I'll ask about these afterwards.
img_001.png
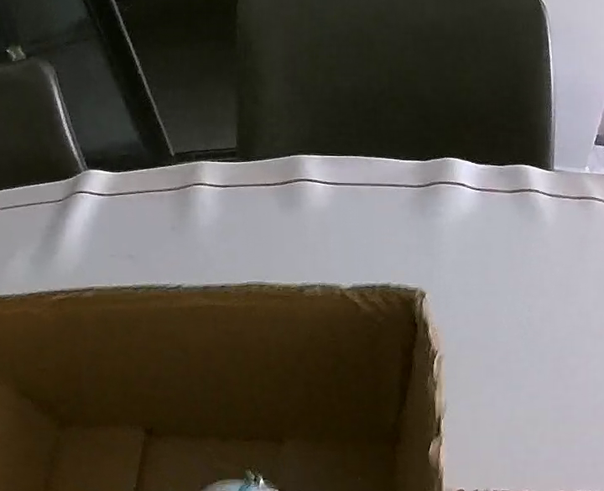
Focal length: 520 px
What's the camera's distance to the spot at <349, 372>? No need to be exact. 8 inches.
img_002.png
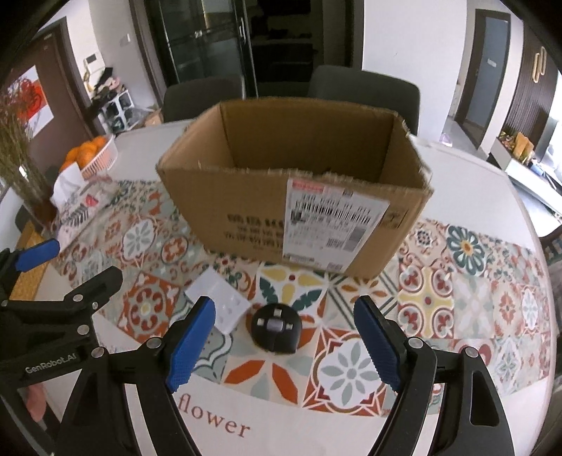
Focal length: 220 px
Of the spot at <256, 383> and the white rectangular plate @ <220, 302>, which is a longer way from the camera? The white rectangular plate @ <220, 302>.
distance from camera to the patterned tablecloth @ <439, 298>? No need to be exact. 9 inches.
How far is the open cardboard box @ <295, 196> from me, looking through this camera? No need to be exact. 6 inches.
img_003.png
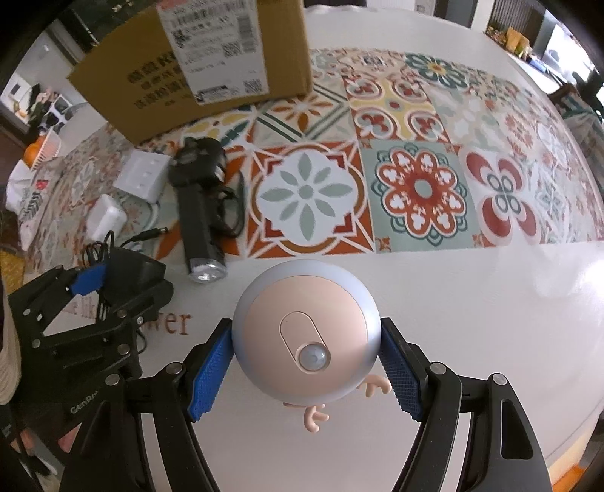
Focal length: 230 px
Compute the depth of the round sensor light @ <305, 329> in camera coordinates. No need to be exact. 4 inches.
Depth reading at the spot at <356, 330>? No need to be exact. 4 inches.
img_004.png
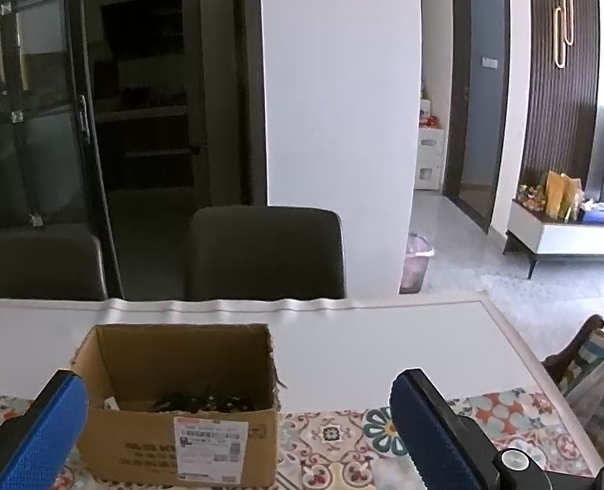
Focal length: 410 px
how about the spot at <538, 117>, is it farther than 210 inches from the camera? No.
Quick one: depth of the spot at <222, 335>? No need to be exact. 20 inches.
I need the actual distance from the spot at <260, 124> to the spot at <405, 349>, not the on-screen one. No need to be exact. 42 inches.
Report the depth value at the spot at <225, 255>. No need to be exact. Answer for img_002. 11 inches.
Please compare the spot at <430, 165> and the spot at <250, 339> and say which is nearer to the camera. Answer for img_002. The spot at <250, 339>.
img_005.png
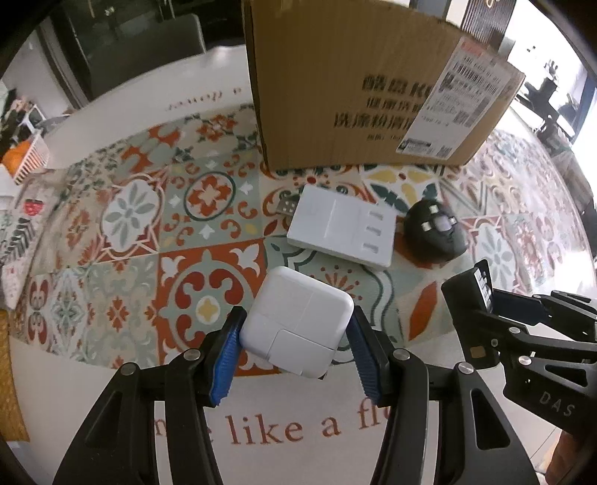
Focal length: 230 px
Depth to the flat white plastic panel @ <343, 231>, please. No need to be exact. 6 inches.
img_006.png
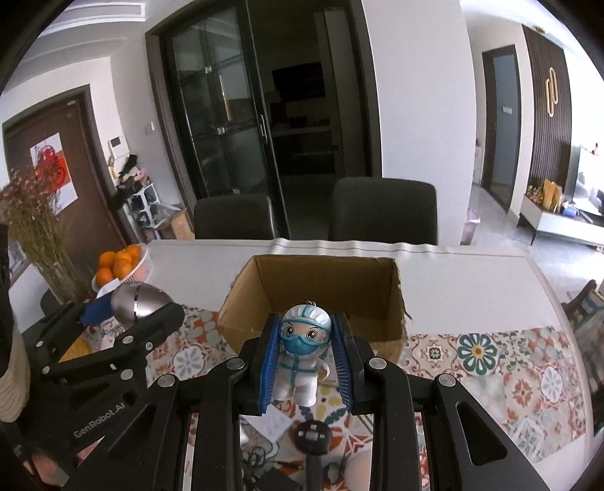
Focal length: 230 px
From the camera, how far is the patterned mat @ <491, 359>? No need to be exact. 12 inches.
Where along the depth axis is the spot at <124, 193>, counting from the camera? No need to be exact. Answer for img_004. 138 inches.
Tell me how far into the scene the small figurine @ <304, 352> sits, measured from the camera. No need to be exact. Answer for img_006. 4 inches.
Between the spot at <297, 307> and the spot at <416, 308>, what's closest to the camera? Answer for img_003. The spot at <297, 307>.
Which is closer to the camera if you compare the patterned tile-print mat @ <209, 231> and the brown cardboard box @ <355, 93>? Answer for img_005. The brown cardboard box.
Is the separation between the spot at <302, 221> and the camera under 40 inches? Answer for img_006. No.
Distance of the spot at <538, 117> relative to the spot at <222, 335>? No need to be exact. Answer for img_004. 106 inches.
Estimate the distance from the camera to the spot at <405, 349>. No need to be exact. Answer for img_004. 28 inches.
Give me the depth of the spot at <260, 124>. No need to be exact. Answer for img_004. 59 inches.
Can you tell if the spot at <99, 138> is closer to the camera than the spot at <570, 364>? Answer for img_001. No.
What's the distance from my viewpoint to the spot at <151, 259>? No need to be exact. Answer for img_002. 12 inches.
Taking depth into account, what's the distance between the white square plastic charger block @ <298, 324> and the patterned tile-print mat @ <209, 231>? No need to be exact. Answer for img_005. 5 inches.
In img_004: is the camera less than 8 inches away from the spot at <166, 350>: No.
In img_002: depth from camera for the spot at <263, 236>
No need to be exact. 9 inches.
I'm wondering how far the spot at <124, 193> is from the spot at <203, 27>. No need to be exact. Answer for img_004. 94 inches.
